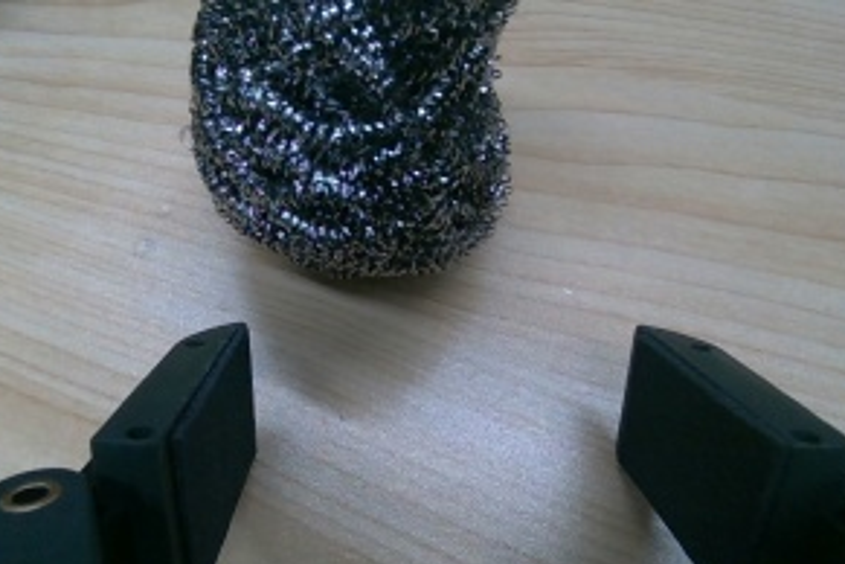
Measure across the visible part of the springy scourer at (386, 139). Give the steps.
Real span ≈ 5.0 cm
Opposite edges: (193, 139), (506, 139)
Apparent span = 506 - 193 = 313 px
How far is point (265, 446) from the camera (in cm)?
11.0
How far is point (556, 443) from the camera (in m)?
0.110
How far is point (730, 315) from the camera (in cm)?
12.2
